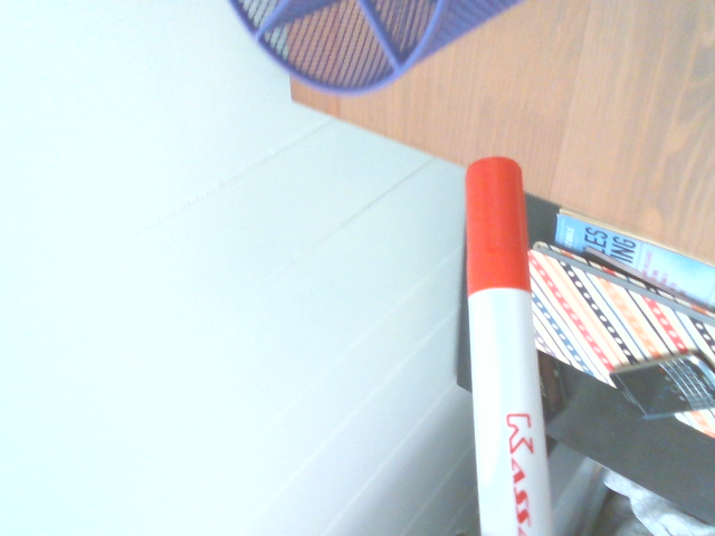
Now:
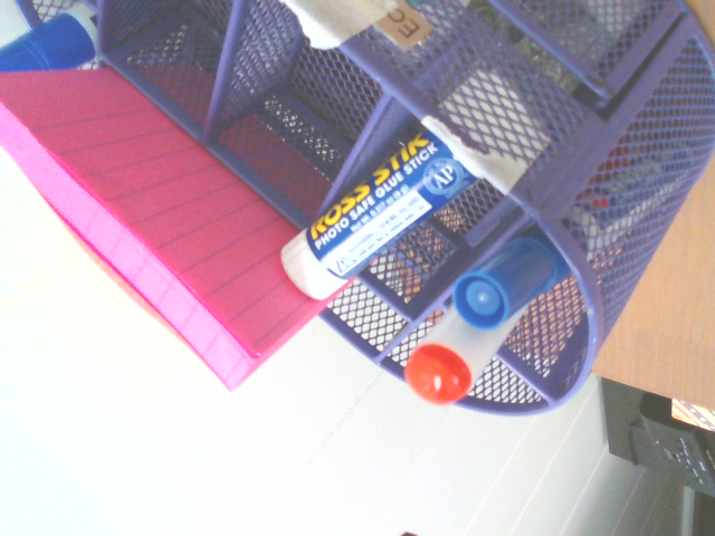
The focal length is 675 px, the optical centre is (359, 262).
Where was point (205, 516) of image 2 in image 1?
[48, 212]
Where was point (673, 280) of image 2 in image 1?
[521, 36]
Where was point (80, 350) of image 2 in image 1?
out of view
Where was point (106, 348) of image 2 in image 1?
out of view
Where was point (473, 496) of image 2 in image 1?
[315, 352]
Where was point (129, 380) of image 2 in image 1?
[3, 18]
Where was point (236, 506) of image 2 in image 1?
[82, 220]
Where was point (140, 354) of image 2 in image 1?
out of view
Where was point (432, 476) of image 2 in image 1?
[281, 307]
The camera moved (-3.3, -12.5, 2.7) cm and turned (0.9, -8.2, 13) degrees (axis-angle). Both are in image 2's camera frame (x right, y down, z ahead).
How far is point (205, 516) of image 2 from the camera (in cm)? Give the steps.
Same point in image 1: (48, 212)
Lens distortion: small
With the camera's turn undone = (48, 212) rotated by (-0.9, 8.2, -13) degrees = (156, 282)
Parallax in y = 282 - 516 = -234 px
Pixels from centre = 282 - 262 = 20 px
Depth = (focal length * move down - pixels from centre * move ahead) / parallax = (675 * (-12.5) - 20 * 2.7) / (-234) = (-8437.5 - 54) / (-234) = -8491.5 / (-234) = 36.3 cm
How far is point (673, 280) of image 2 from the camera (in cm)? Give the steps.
Same point in image 1: (521, 36)
Lens distortion: small
With the camera's turn undone = (521, 36) rotated by (-0.9, 8.2, -13) degrees = (568, -4)
Parallax in y = -4 - 280 = -284 px
Pixels from centre = -4 - 262 = -266 px
Depth = (focal length * move down - pixels from centre * move ahead) / parallax = (675 * (-12.5) - (-266) * 2.7) / (-284) = (-8437.5 - (-718.2)) / (-284) = -7719.3 / (-284) = 27.2 cm
